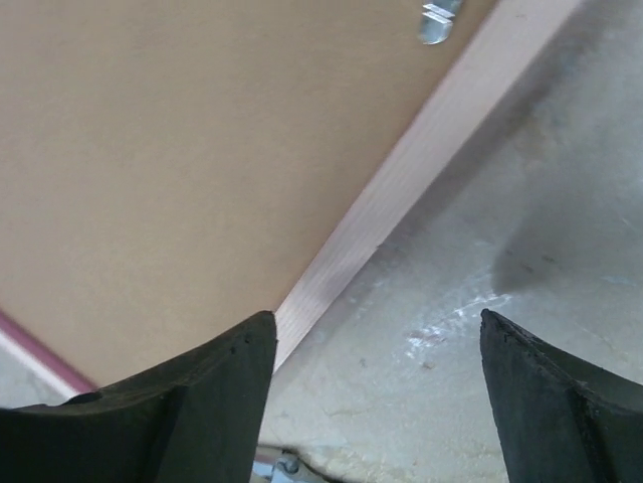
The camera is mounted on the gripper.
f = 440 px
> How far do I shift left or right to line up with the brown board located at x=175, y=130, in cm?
left 7.5 centimeters
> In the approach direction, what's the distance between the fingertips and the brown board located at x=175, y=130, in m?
approx. 0.060 meters
